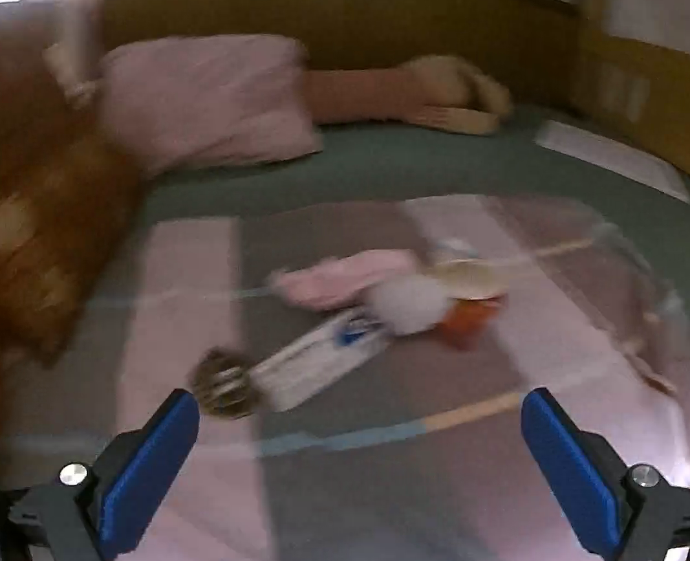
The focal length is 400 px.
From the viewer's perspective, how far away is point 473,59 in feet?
4.288

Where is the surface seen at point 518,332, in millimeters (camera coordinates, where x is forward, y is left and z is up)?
(420, -197, -60)

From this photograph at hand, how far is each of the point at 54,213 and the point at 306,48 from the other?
107.4 centimetres

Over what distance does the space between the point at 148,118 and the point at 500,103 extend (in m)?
0.985

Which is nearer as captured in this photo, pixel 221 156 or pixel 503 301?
pixel 503 301

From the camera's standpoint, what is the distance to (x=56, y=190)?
38.8 cm

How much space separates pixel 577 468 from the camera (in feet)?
0.234

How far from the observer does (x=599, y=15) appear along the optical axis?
3.876 ft

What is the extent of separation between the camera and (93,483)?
0.207 ft

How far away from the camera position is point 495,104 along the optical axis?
1057 millimetres

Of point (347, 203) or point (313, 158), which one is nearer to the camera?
point (347, 203)

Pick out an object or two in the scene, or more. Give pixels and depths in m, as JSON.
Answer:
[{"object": "white ball-like wad", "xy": [410, 305], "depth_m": 0.370}, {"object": "pink pillow", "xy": [207, 105], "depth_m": 0.746}, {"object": "pink blanket", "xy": [310, 512], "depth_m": 0.263}, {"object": "red packet", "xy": [469, 321], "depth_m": 0.404}, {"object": "shallow paper bowl", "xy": [469, 276], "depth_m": 0.421}, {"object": "long plush toy", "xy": [427, 95], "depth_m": 1.014}]

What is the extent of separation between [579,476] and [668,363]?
0.464 meters

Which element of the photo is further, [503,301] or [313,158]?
[313,158]

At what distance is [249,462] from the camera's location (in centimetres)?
29.4

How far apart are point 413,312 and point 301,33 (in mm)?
1160

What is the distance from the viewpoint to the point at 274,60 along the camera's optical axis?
0.859 metres

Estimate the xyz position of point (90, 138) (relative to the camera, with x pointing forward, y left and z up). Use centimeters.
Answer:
(48.9, 38.9, 21.6)
